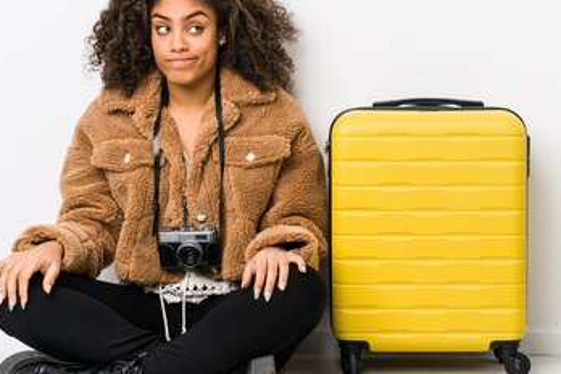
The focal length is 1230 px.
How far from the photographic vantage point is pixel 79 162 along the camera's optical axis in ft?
8.24

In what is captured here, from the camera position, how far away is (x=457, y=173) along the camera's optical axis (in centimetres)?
243

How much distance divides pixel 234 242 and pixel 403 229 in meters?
0.34

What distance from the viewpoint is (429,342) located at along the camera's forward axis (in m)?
2.45

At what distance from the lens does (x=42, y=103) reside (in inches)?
106

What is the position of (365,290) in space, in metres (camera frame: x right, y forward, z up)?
(0.17, 2.45, -0.21)

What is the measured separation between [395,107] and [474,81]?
20cm

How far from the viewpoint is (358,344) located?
2.45m

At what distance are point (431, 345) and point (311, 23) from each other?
73cm

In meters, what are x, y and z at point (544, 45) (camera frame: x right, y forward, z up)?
(0.56, 2.59, 0.30)

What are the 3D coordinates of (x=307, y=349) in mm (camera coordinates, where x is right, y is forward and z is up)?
(58, 2687, -354)

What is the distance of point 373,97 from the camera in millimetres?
2627

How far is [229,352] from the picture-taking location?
2192mm

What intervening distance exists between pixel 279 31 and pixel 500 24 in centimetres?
47

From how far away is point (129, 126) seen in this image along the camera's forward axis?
2491 mm

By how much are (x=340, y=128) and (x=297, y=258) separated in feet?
1.01

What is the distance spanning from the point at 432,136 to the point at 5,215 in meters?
0.97

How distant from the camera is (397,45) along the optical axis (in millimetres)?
2609
